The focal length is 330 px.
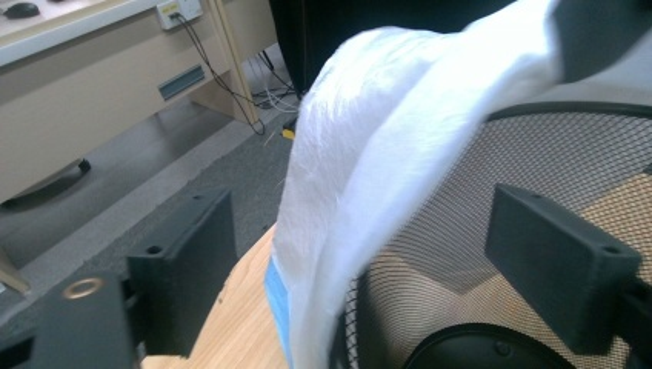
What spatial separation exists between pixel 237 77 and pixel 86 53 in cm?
61.2

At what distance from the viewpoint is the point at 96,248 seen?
4.202 feet

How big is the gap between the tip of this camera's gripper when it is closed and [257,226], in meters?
1.188

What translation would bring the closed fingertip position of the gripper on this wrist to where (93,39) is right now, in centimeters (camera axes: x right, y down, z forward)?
(-76.9, -47.8, 95.8)

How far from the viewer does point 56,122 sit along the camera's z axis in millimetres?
1086

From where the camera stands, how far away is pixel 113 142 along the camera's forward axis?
1799mm

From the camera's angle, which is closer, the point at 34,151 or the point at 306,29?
the point at 34,151

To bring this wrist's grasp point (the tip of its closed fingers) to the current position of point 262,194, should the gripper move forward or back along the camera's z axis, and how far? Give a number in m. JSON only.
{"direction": "forward", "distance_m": 1.268}

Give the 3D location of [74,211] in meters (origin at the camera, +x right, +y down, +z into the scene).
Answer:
(-1.103, 0.118, 1.444)

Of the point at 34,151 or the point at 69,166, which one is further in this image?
the point at 69,166

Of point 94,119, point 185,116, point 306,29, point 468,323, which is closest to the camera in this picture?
point 468,323

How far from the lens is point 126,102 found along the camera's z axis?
1237mm

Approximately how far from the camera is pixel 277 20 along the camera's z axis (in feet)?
4.342

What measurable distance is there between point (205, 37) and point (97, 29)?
0.397 meters

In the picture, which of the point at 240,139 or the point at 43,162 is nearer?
the point at 43,162

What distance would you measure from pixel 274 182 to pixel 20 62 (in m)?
0.879

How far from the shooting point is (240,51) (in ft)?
5.018

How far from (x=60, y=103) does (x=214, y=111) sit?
87.2cm

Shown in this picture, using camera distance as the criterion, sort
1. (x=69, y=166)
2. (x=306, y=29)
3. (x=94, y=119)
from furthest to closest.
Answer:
(x=69, y=166), (x=306, y=29), (x=94, y=119)

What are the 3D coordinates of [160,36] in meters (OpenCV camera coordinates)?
(-0.621, -0.553, 1.234)

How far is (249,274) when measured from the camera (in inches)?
17.44

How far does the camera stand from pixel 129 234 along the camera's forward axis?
1310mm

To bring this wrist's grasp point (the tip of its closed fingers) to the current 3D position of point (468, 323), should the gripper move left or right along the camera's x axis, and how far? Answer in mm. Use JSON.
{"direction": "right", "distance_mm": 137}

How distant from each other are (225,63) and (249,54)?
0.479 feet

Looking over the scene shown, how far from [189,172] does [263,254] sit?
3.970 feet

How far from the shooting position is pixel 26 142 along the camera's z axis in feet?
3.432

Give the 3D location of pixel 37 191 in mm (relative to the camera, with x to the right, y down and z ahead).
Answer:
(-1373, 34, 1568)
